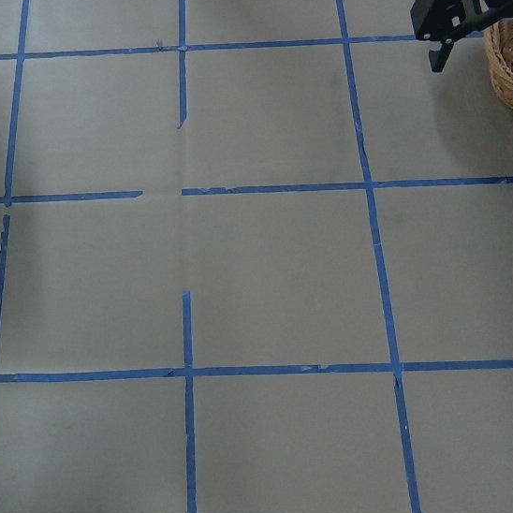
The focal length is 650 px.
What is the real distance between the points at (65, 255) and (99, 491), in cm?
29.0
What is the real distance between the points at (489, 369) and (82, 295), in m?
0.50
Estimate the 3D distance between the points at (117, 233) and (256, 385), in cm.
26.2
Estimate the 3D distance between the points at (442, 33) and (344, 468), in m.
0.49
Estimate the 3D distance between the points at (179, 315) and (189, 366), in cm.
6.3
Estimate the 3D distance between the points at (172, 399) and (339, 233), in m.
0.30
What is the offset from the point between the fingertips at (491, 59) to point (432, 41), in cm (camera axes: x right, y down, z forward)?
-5.8, -0.8, -2.5
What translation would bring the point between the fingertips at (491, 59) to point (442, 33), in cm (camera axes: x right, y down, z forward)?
-5.8, -1.1, -4.3
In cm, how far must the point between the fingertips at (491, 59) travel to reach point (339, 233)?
34.7
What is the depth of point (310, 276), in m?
0.83
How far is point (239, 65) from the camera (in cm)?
95.9
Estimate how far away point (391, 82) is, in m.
0.94
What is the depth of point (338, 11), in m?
0.99
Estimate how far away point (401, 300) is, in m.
0.81
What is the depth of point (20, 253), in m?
0.86
